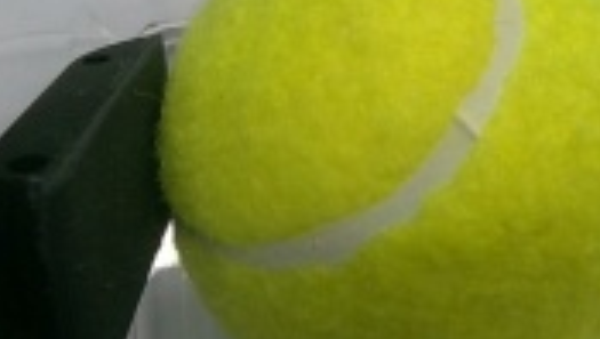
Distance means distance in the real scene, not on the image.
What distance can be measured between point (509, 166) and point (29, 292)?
52 mm

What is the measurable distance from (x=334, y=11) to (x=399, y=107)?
0.01m

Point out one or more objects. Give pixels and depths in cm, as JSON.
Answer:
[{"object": "yellow tennis ball", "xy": [423, 155], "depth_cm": 7.7}]

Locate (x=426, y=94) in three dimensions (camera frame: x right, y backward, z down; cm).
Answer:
(1.4, -7.8, -0.8)

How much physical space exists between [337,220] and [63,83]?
0.132 feet

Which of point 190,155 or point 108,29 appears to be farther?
point 108,29

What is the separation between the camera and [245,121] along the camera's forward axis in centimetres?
8.7

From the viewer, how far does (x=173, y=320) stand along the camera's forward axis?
0.13 metres

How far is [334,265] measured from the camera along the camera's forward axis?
0.08 m

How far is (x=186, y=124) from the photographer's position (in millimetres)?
94

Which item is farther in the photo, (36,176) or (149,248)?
(149,248)

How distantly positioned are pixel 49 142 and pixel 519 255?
2.04 inches

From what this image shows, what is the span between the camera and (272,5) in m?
0.09

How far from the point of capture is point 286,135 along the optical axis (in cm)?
8.3

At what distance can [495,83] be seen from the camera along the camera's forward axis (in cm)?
7.7

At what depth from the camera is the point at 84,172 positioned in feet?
0.27

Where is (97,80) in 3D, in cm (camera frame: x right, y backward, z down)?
(-2.5, -9.5, -1.1)

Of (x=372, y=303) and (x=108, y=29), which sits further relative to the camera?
(x=108, y=29)
